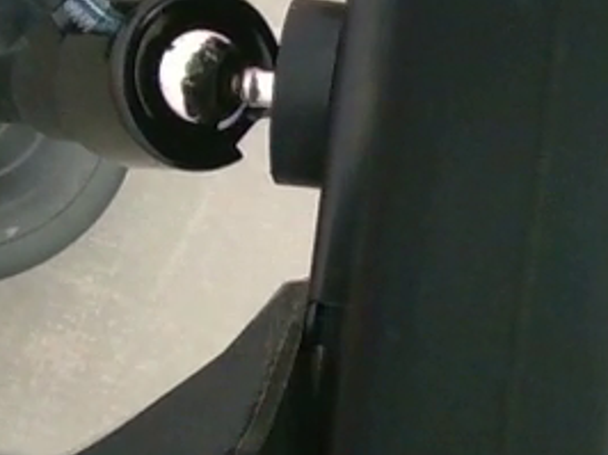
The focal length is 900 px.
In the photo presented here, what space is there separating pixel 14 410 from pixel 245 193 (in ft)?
0.339

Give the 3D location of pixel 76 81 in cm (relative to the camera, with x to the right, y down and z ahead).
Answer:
(-3.3, -2.2, 13.6)

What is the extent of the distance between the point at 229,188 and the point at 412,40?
0.268 metres

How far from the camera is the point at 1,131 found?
0.905ft

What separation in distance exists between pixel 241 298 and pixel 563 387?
0.275m

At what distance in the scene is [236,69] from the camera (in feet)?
0.420

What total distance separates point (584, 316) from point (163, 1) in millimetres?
87

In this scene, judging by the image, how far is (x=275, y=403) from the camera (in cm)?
9.5

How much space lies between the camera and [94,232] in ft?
0.978

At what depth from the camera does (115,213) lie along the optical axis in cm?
30.1

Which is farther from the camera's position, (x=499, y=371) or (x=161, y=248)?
(x=161, y=248)

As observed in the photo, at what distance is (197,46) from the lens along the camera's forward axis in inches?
4.95

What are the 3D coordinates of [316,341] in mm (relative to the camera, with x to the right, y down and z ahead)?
(2, 15, 118)

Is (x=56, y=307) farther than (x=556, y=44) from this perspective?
Yes

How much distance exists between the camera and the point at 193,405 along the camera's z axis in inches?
3.78

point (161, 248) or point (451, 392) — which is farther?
point (161, 248)

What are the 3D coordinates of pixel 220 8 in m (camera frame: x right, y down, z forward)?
(-0.012, -0.031, 0.127)

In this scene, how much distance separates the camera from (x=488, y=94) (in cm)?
5.3

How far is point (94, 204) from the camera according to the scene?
297mm

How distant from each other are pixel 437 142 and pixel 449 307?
1.0 cm

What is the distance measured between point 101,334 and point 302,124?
20.0 centimetres
